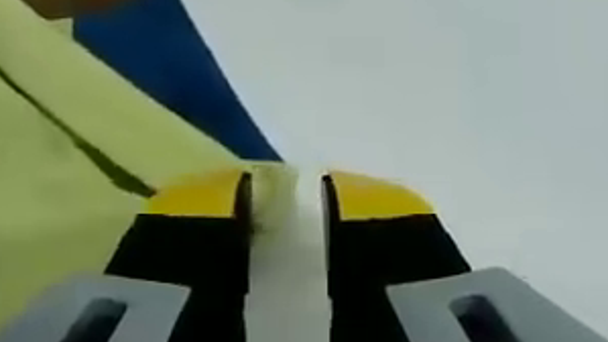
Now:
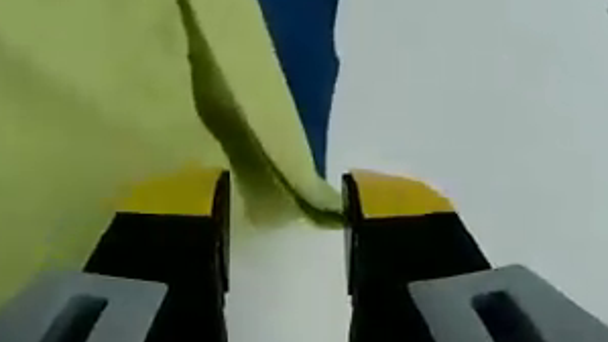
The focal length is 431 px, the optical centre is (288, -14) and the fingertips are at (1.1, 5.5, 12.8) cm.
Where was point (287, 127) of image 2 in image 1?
[195, 150]
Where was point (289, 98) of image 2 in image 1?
[184, 124]
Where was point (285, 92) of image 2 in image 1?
[177, 122]
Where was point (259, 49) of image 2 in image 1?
[131, 106]
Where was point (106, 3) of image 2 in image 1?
out of view
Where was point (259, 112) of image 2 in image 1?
[153, 166]
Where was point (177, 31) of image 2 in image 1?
[60, 135]
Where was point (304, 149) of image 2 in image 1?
[224, 158]
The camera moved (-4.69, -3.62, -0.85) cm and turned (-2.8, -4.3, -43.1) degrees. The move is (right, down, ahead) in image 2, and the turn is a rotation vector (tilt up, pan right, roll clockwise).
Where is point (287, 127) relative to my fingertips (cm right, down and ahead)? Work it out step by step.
Same point in image 1: (195, 150)
Lens distortion: too large to triangulate
Depth ≈ 14.6 cm
Right of the camera ≈ 0.0 cm
Down from the camera ≈ 5.0 cm
Offset = (right, down, depth) − fingertips = (0.0, 5.0, 14.6) − (1.1, 5.5, 12.8) = (-1.1, -0.5, 1.8) cm
Between the fingers? no
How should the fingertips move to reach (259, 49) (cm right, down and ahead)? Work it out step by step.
Same point in image 1: (131, 106)
Lens distortion: too large to triangulate
Depth ≈ 16.1 cm
Right of the camera = (x − centre x) × depth / focal length = (259 − 288) × 16.1 / 431 = -1.1 cm
Down from the camera = (y − centre y) × depth / focal length = (49 − (-14)) × 16.1 / 431 = 2.4 cm
Offset = (right, down, depth) − fingertips = (-1.1, 2.4, 16.1) − (1.1, 5.5, 12.8) = (-2.2, -3.1, 3.3) cm
Between the fingers? no
